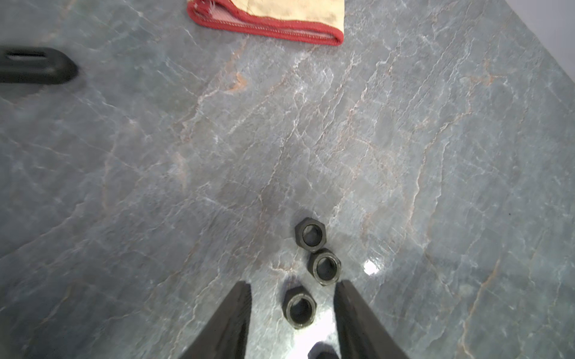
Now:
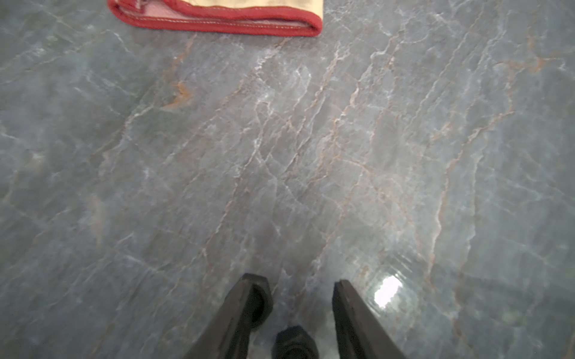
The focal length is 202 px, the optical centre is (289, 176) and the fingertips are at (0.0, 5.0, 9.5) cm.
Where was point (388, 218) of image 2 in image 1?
[385, 180]
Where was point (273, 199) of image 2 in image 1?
[307, 163]
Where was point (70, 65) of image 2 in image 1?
[152, 52]
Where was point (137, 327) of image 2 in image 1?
[215, 246]
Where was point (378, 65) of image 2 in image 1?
[381, 71]
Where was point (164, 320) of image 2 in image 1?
[234, 242]
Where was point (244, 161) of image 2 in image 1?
[286, 135]
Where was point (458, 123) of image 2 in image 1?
[434, 118]
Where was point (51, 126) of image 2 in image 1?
[141, 100]
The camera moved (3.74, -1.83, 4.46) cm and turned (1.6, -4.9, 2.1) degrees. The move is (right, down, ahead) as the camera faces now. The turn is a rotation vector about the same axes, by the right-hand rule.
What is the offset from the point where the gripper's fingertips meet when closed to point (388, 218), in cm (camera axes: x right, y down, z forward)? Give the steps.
In image 1: (385, 180)
Lens distortion: small, but non-square pixels can throw off triangulation
Depth by eye ≈ 12.0 cm
Right of the camera ≈ 5.9 cm
Down from the camera ≈ 2.3 cm
Offset = (right, down, depth) − fingertips = (5.9, 2.3, 12.0) − (0.0, 5.0, 9.5) = (5.9, -2.7, 2.5) cm
Would closing now pinch that exact spot? no
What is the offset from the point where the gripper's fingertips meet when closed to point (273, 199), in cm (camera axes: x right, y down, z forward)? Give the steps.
In image 1: (307, 163)
Lens distortion: small
Corrected for the turn = (307, 163) rotated by (-1.6, 4.9, -2.1) degrees = (324, 168)
Parallax in x = 324 − 273 = 51 px
Pixels from centre = 324 − 289 = 35 px
Depth = (focal length × move right − pixels from centre × move ahead) / parallax = (202 × 3.74 − 35 × 4.46) / 51 = (755.48 − 156.1) / 51 = 599.38 / 51 = 11.8 cm
Right of the camera = (x − centre x) × depth / focal length = (273 − 289) × 11.8 / 202 = -0.9 cm
Down from the camera = (y − centre y) × depth / focal length = (199 − 176) × 11.8 / 202 = 1.3 cm
Offset = (right, down, depth) − fingertips = (-0.9, 1.3, 11.8) − (0.0, 5.0, 9.5) = (-0.9, -3.7, 2.3) cm
Would closing now pinch that exact spot? no
